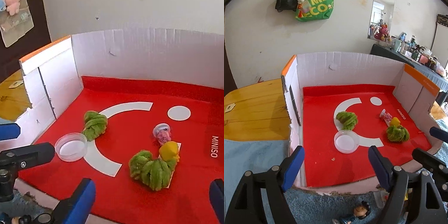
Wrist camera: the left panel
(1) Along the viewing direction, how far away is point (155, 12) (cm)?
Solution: ~108.1 centimetres
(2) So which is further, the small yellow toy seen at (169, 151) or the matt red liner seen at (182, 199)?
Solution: The small yellow toy
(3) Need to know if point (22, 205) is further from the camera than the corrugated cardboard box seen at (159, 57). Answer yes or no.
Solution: No
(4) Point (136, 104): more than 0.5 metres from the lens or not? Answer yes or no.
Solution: No
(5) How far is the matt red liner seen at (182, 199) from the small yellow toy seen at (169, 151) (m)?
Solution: ~0.049 metres
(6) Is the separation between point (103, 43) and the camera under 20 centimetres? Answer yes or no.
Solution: No
